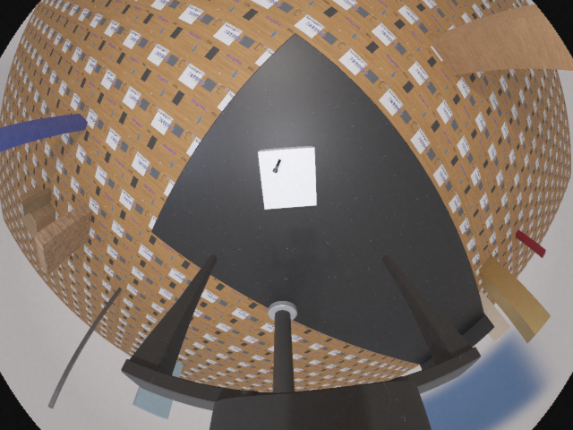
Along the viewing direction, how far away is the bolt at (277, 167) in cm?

36.7

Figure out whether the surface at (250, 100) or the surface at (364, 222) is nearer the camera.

surface at (250, 100)

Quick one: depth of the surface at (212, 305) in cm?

159.4

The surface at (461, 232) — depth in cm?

135.8

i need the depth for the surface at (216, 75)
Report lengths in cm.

89.3

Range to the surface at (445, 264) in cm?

55.3

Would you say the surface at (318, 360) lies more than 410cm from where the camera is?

No

